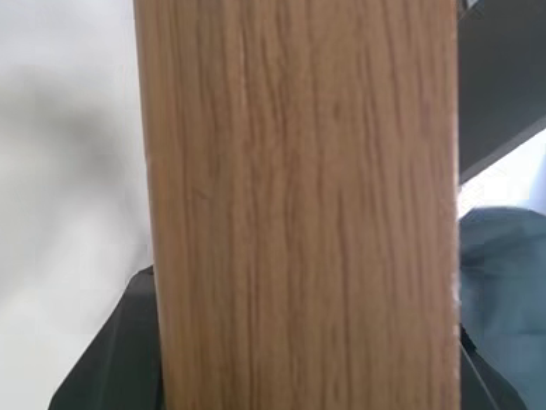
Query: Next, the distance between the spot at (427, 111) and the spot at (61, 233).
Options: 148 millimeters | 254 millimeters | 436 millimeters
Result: 254 millimeters
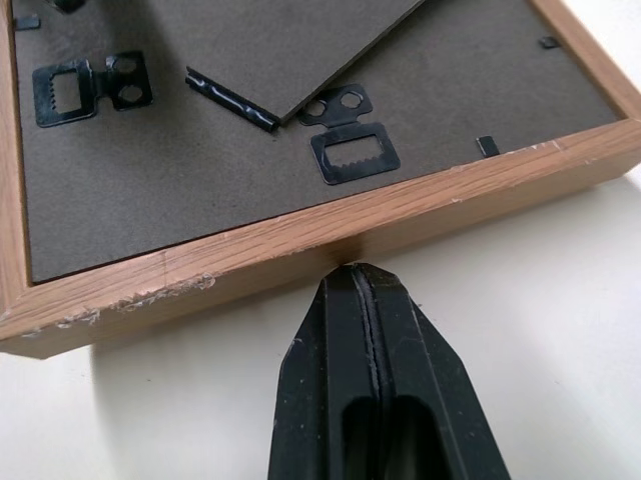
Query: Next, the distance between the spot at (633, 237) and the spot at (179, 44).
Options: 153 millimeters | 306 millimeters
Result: 153 millimeters
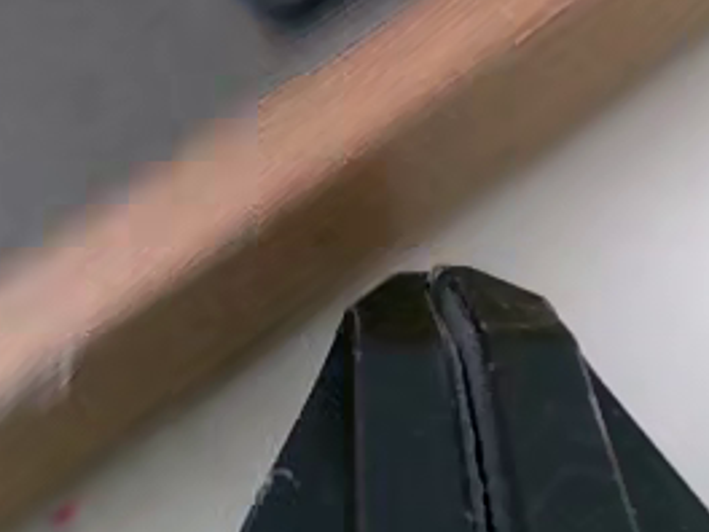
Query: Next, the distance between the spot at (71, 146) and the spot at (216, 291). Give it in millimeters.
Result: 20 millimeters
